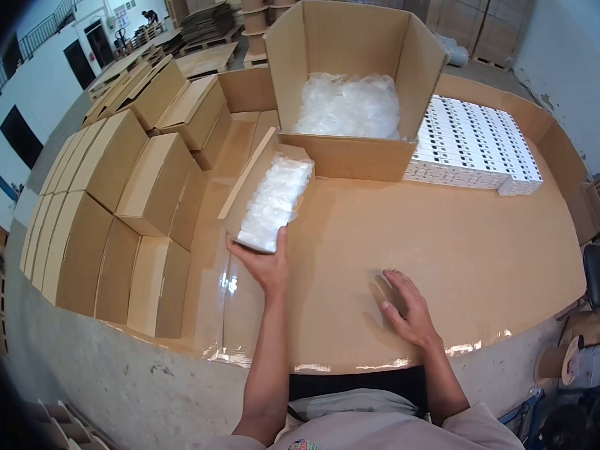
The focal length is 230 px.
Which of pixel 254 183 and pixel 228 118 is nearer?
pixel 254 183

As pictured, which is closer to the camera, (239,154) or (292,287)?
(292,287)

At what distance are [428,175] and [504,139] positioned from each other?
366mm

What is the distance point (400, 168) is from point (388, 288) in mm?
285

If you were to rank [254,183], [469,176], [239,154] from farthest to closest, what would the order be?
[239,154] > [469,176] > [254,183]

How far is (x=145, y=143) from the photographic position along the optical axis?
0.426 meters

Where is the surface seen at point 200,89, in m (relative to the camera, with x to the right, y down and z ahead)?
(-0.267, -0.343, 0.483)

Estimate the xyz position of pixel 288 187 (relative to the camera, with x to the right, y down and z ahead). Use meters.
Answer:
(-0.024, -0.075, 0.455)

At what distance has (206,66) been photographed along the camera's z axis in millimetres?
2107

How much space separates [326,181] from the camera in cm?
55.8

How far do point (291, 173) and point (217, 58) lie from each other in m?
2.556

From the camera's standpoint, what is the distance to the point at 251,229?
1.402 feet

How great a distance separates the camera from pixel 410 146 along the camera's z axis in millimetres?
436

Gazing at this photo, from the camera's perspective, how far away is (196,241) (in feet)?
1.732

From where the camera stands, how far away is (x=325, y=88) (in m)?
0.560

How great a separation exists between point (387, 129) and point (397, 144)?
164 mm

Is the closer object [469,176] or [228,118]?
[469,176]

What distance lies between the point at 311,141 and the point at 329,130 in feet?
0.350

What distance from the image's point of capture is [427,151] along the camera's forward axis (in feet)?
1.605

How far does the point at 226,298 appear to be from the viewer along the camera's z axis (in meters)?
0.469

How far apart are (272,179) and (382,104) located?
38.6 cm

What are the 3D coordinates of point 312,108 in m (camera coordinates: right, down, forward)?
(0.027, -0.312, 0.562)

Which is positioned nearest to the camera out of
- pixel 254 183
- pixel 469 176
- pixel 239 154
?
pixel 254 183
